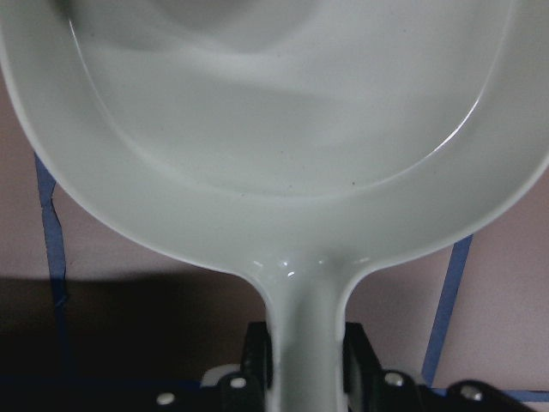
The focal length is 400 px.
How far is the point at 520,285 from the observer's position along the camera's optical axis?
0.248 meters

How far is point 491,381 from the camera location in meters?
0.271

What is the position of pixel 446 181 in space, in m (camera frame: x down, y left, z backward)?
(-0.011, -0.078, -0.183)

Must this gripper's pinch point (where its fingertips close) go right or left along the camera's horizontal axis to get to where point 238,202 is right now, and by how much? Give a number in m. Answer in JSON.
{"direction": "left", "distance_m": 0.031}

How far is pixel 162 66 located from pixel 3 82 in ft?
0.265

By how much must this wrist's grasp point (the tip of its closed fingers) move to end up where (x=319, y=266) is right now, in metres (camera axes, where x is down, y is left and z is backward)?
(-0.032, -0.006, -0.007)

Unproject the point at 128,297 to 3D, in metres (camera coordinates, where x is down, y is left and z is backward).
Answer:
(0.056, 0.090, -0.243)

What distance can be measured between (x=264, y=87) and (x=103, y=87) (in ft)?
0.249

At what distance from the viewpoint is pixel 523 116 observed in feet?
0.561

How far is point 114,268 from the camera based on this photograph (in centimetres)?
23.6

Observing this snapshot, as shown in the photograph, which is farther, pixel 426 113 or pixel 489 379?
pixel 489 379

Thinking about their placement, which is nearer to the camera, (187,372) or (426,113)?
(426,113)

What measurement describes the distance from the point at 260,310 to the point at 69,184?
5.72 inches

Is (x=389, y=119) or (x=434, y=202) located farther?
(x=389, y=119)

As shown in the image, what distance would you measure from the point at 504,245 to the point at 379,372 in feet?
0.535

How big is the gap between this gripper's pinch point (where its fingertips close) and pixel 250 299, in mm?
91

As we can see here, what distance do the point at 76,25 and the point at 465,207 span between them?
0.612 ft

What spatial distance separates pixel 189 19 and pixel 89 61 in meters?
0.050

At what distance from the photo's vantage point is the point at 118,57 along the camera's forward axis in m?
0.186

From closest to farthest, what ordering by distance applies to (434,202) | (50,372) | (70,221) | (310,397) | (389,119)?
(310,397) < (434,202) < (389,119) < (70,221) < (50,372)

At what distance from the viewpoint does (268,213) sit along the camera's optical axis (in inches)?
7.62

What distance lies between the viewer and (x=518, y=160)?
163 mm

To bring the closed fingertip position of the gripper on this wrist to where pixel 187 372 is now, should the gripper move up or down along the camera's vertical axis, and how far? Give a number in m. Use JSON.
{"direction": "down", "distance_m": 0.052}

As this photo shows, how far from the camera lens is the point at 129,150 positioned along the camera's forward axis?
0.189 metres

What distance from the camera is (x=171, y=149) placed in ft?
0.644

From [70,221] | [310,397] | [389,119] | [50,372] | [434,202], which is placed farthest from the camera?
[50,372]

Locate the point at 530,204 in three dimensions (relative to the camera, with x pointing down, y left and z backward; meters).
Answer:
(-0.001, -0.148, -0.231)
